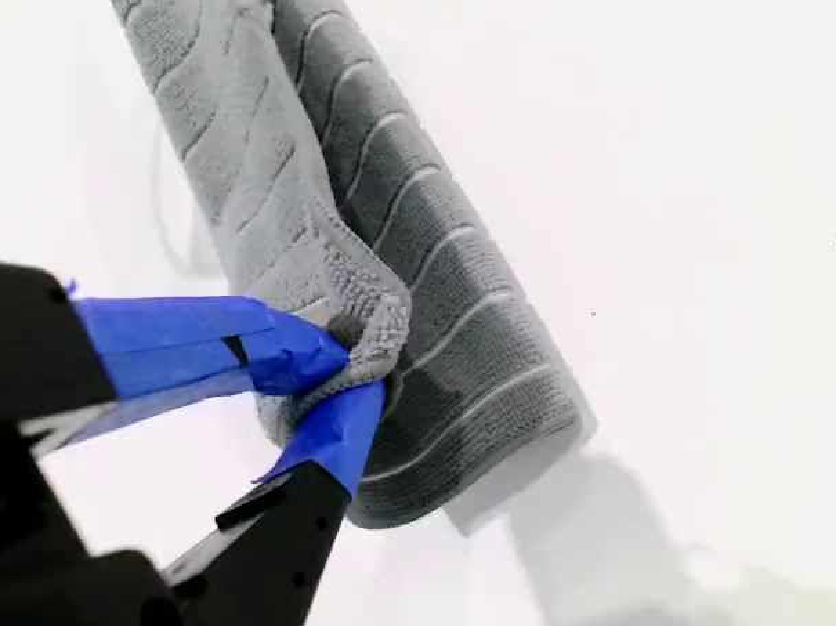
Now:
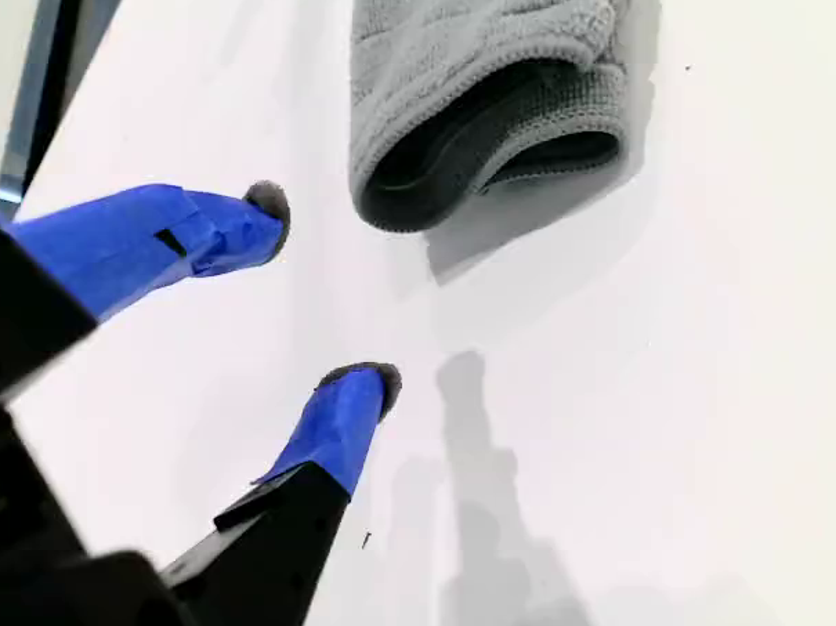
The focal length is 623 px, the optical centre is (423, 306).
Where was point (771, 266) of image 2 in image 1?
[719, 458]
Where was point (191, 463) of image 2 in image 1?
out of view
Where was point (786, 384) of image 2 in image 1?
[769, 547]
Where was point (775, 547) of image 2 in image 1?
out of view
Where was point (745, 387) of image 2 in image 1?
[741, 556]
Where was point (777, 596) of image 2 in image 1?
out of view
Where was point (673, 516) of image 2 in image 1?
out of view
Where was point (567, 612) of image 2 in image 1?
out of view
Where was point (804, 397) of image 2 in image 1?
[786, 554]
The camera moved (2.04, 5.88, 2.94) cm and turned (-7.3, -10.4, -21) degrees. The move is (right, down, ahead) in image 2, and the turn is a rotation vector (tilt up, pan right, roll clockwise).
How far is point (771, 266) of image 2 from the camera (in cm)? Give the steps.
Same point in image 1: (719, 458)
Lens distortion: small
Without the rotation = (719, 458) rotated by (7.3, 10.4, 21) degrees = (788, 511)
Shift in y = 511 − 266 = 245 px
Pixels from centre = 511 − 306 = 205 px
Depth = (focal length × move down − pixels from centre × move ahead) / shift = (623 × 5.88 − 205 × 2.94) / 245 = (3663.24 − 602.7) / 245 = 3060.54 / 245 = 12.5 cm
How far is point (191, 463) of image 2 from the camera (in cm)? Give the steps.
Same point in image 1: out of view, so can't triangulate
Depth by eye ≈ 26.5 cm
